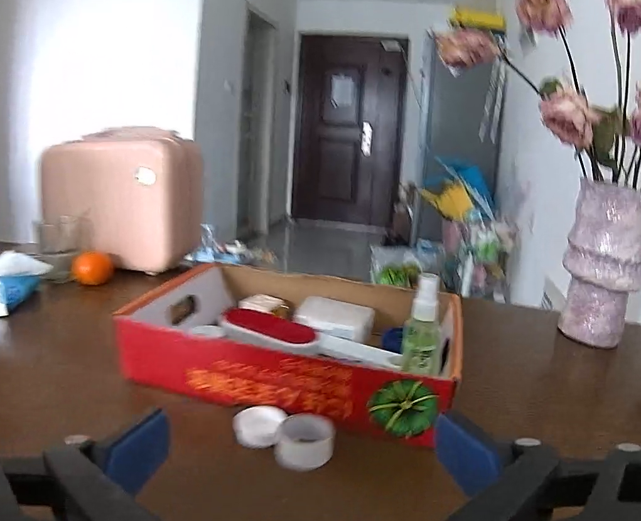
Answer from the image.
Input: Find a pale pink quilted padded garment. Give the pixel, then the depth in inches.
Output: I don't see the pale pink quilted padded garment anywhere in the frame.
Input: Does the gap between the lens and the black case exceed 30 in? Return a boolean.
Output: No black case in view, so I can't say.
Input: closer one? the white lid seen at (258, 426) / the point at (490, 63)
Output: the white lid seen at (258, 426)
Input: Find the depth of the red lint brush.
Output: 20.6 in
Input: i need the depth for the green spray bottle
Output: 16.4 in
